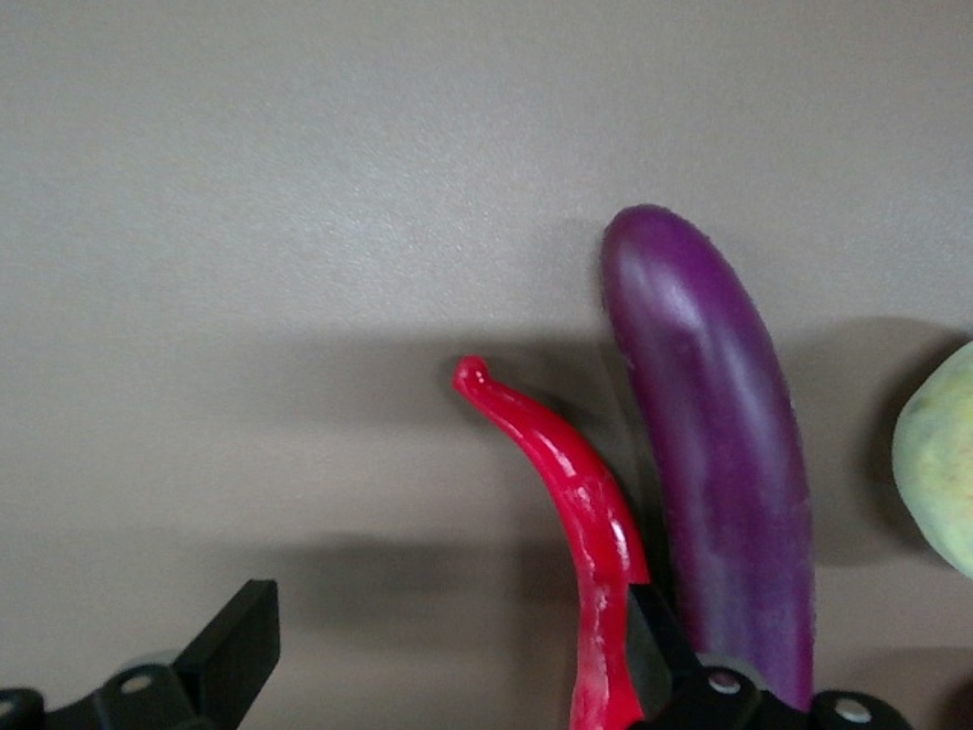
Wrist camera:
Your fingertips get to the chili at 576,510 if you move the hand 3.6 centimeters to the right, 2.0 centimeters up and 1.3 centimeters forward.
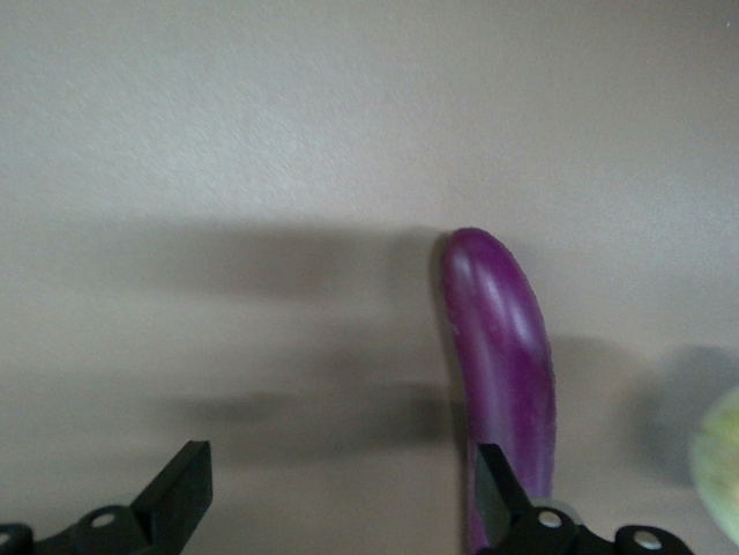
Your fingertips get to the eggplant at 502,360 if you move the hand 6.3 centimeters to the right, 2.9 centimeters up and 2.0 centimeters forward.
